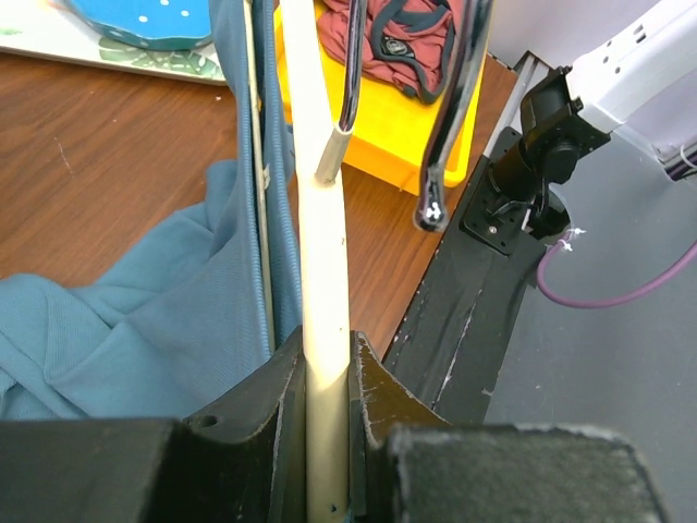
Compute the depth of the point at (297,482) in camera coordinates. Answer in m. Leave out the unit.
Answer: 0.092
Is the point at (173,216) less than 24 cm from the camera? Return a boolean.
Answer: False
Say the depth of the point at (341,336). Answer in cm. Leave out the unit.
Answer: 11.0
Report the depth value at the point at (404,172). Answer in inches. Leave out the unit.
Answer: 17.8
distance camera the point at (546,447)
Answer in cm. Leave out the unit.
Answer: 3.2
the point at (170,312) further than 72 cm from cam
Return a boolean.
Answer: False
